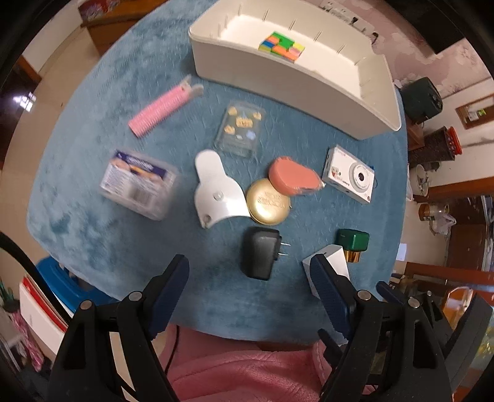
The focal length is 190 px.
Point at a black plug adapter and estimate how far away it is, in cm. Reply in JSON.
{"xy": [261, 252], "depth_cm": 20.3}
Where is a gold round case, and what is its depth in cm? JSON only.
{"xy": [267, 201], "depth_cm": 21.3}
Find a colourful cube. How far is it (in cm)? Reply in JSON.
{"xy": [282, 46], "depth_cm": 19.2}
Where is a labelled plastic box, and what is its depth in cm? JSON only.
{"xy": [139, 183], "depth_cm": 16.8}
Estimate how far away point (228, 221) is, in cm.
21.8
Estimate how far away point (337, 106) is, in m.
0.205
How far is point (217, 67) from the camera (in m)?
0.191
